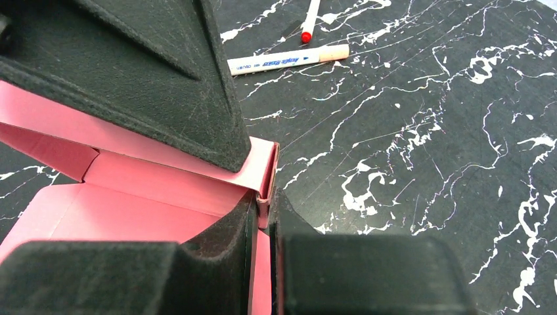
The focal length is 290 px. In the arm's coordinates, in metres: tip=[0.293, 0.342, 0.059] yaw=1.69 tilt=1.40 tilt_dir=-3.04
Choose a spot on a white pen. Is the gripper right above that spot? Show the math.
White pen: pixel (261, 62)
Spot straight below the gripper: (264, 194)
Offset right in the image ≈ -0.002 m
Offset up in the image ≈ 0.133 m
Image right, in the arm's axes = (cos(yaw), sin(yaw)) = (cos(1.69), sin(1.69)) = (-0.119, 0.993)
Image up, in the arm's axes = (-sin(yaw), cos(yaw)) = (-0.993, -0.119)
Move = offset right * image right + offset up * image up = -0.002 * (-0.119, 0.993) + 0.133 * (-0.993, -0.119) = (-0.132, -0.018) m
Target = tip + move = (0.293, 0.342) + (-0.132, -0.018) = (0.161, 0.324) m
Length of the move = sqrt((-0.132)^2 + (-0.018)^2) = 0.133 m
Lined up (within 0.02 m)? 0.133 >= 0.02, so no
